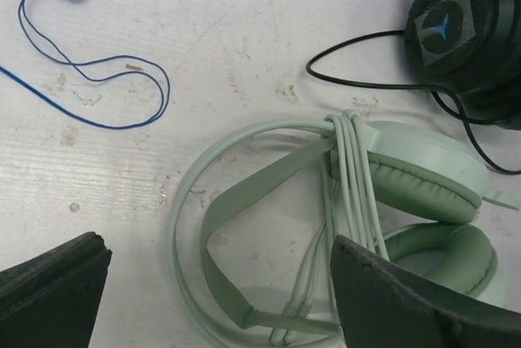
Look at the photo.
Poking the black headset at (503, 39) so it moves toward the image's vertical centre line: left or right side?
Right.
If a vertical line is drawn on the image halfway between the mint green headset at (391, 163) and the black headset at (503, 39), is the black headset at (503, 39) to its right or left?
Right.
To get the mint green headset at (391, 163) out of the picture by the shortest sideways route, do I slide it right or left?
Right.
